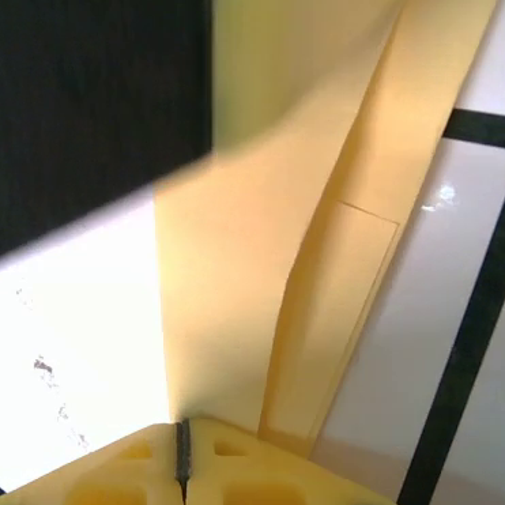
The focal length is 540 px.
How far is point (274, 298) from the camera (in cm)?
8.3
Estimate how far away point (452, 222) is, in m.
0.072
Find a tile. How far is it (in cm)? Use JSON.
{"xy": [375, 421], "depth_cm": 7.9}
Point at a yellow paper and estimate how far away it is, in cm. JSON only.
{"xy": [379, 178], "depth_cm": 7.4}
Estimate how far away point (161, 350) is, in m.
0.100
